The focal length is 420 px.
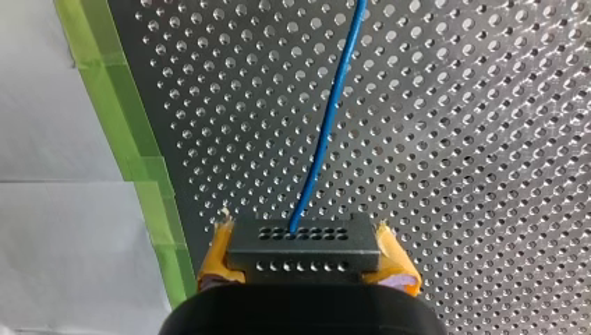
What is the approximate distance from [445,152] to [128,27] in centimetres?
30.5

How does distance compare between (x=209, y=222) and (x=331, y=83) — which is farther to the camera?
(x=209, y=222)

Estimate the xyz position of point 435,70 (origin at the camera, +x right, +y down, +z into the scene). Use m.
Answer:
(0.117, -0.092, 0.356)

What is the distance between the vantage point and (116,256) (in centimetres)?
50.0

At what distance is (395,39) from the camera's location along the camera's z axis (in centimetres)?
34.8

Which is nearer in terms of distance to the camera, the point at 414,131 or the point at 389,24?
the point at 389,24

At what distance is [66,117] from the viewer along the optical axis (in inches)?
16.50

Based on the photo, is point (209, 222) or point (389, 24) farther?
point (209, 222)

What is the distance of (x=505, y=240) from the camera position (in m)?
0.42

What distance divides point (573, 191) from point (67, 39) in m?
0.48

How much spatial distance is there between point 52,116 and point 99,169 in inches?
2.67

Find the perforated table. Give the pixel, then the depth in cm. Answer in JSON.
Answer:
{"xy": [452, 140], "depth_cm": 38.2}

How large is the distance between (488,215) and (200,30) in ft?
1.06

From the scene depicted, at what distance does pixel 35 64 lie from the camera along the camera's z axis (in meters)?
0.40

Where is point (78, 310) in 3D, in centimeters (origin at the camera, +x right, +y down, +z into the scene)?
(-29.2, 17.5, 56.3)

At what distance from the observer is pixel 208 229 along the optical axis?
1.516ft

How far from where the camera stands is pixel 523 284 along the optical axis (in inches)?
17.51

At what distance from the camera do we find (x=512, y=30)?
33.6 cm
